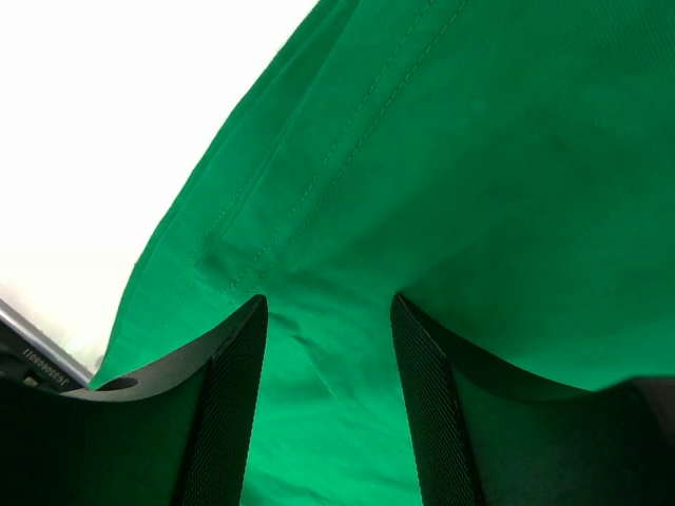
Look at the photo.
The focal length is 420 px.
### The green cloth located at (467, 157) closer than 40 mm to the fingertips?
No

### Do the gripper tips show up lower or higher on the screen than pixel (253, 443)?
Higher

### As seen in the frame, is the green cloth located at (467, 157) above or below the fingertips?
Above

